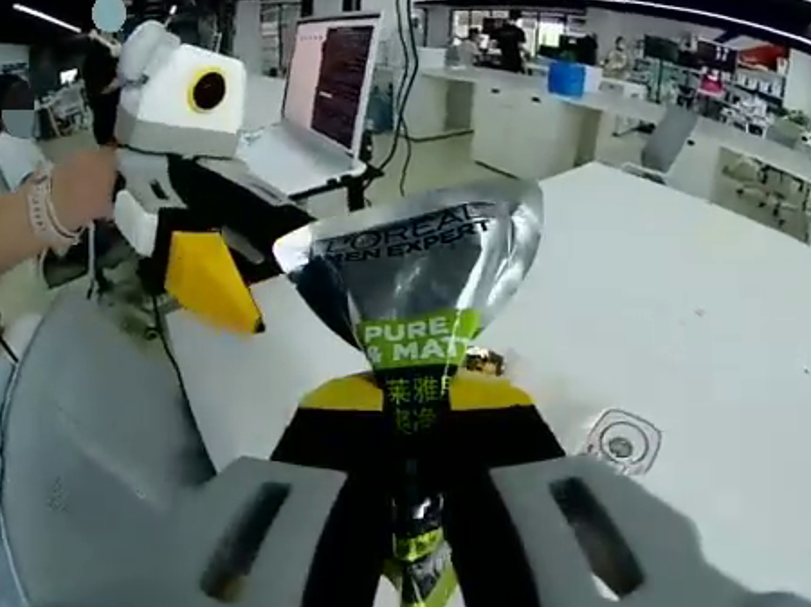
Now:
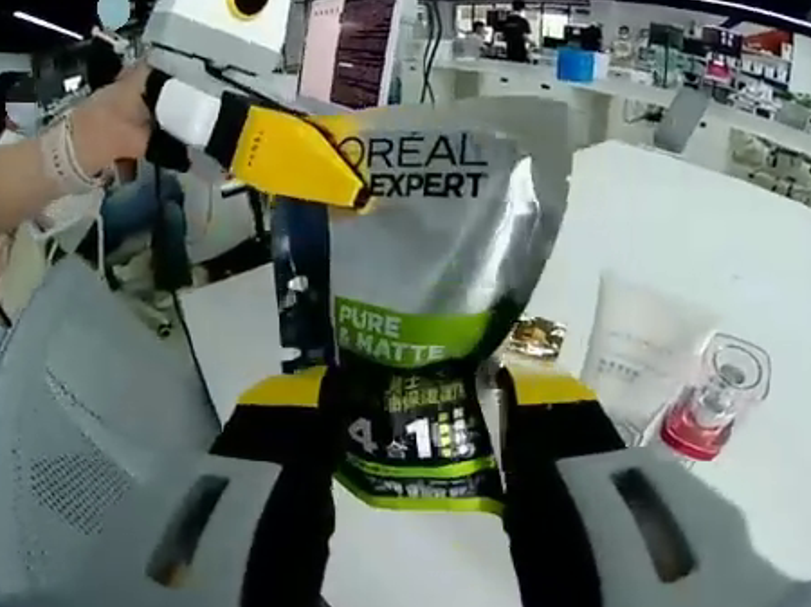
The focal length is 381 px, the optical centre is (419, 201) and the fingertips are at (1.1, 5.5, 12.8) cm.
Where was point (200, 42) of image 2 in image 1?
[163, 139]
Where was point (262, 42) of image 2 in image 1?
[221, 128]
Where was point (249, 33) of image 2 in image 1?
[209, 122]
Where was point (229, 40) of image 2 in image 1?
[190, 132]
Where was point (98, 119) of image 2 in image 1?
[74, 186]
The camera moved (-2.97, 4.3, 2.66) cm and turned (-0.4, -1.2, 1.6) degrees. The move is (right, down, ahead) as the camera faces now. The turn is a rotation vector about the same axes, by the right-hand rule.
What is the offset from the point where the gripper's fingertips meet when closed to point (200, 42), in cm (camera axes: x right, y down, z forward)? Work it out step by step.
In image 1: (163, 139)
Lens distortion: too large to triangulate
Depth ≈ 15.7 cm
Right of the camera ≈ -11.1 cm
Down from the camera ≈ -8.1 cm
Offset = (right, down, depth) - fingertips = (-11.1, -8.1, 15.7) - (1.1, 5.5, 12.8) = (-12.2, -13.6, 2.9) cm
Between the fingers? no
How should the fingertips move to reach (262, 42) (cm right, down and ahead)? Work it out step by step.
In image 1: (221, 128)
Lens distortion: too large to triangulate
Depth ≈ 18.6 cm
Right of the camera ≈ -8.8 cm
Down from the camera ≈ -8.9 cm
Offset = (right, down, depth) - fingertips = (-8.8, -8.9, 18.6) - (1.1, 5.5, 12.8) = (-9.9, -14.4, 5.8) cm
Between the fingers? no
